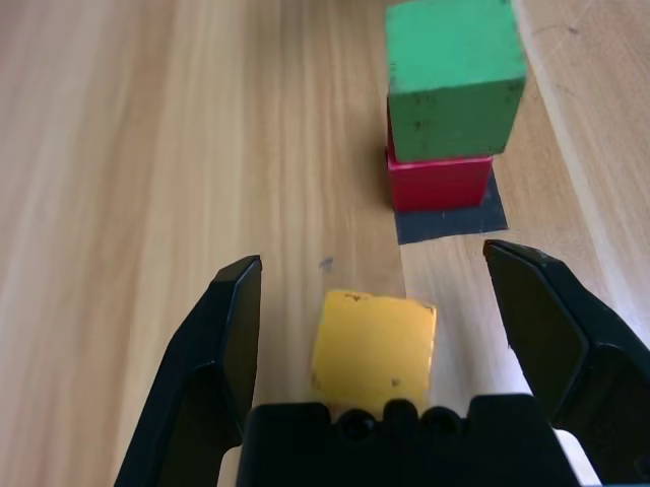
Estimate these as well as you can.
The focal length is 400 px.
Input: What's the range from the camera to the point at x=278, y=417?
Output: About 6.3 centimetres from the camera.
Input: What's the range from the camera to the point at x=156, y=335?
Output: About 19.1 centimetres from the camera.
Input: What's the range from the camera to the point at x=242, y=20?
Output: About 26.9 centimetres from the camera.
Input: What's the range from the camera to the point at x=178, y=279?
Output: About 20.1 centimetres from the camera.
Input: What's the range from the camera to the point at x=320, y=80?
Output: About 23.5 centimetres from the camera.
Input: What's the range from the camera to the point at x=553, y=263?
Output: About 10.1 centimetres from the camera.
